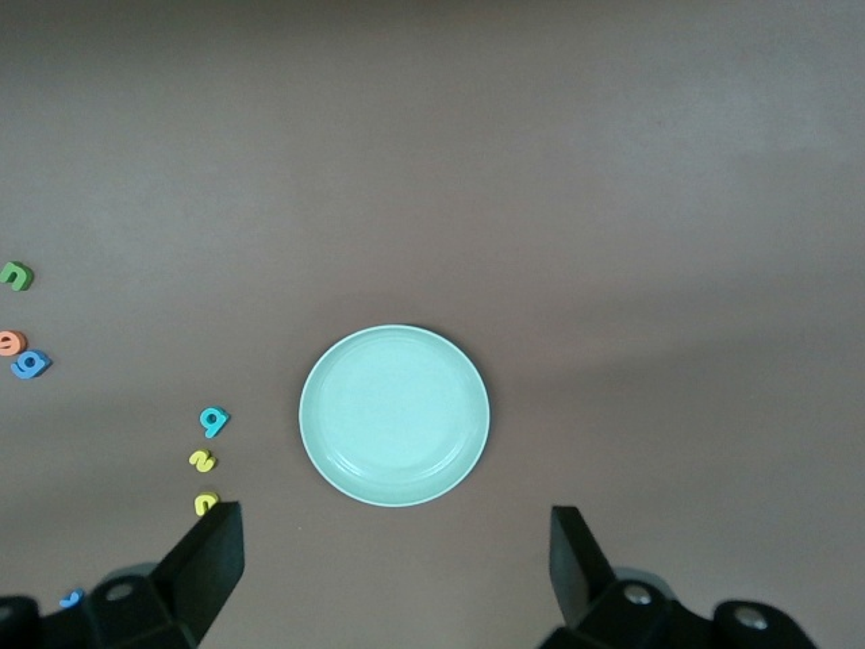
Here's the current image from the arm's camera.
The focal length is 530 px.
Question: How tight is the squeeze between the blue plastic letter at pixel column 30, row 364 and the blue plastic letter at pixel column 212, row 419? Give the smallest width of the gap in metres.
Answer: 0.167

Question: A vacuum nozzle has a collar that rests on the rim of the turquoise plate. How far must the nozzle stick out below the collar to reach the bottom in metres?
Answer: 0.019

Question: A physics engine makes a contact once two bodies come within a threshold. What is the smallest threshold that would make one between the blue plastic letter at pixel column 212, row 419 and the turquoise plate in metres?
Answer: 0.083

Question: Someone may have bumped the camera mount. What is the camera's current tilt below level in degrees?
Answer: 81

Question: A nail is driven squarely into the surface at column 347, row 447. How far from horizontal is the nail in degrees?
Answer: 83

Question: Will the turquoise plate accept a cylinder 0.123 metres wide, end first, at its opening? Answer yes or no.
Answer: yes

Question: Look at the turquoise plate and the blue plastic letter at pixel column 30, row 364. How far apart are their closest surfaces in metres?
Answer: 0.273

